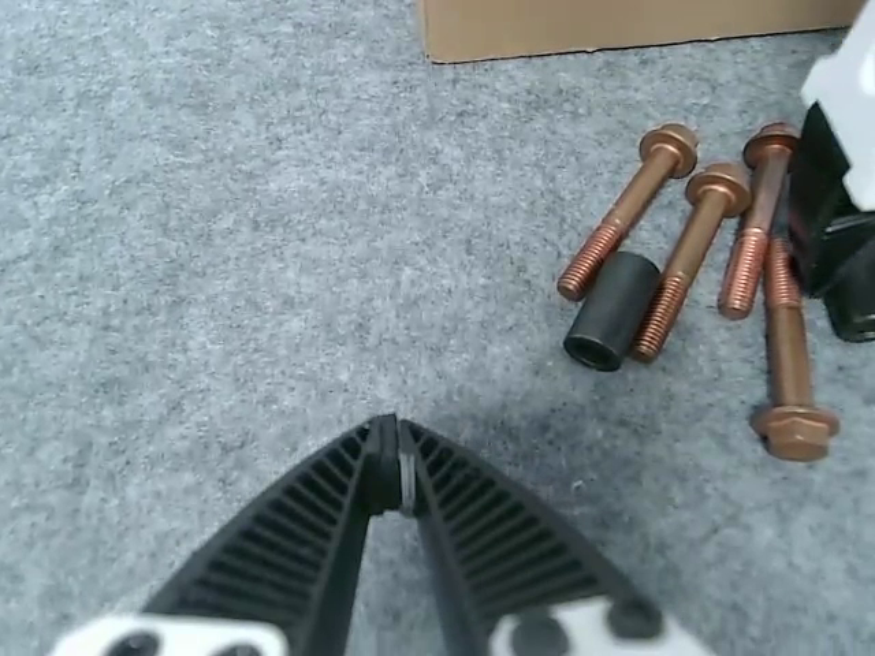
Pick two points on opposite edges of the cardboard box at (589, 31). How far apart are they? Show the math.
Actual span ≈ 15.8 cm
Edges: (424, 31), (804, 31)
Apparent span = 804 − 424 = 380 px
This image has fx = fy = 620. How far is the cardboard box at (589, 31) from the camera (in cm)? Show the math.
Depth = focal length × actual span / apparent span = 620 × 15.8 / 380 = 25.8 cm
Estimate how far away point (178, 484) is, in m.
0.17
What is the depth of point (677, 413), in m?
0.18
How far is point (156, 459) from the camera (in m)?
0.18
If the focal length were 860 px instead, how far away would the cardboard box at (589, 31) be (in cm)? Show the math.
Depth = focal length × actual span / apparent span = 860 × 15.8 / 380 = 35.8 cm
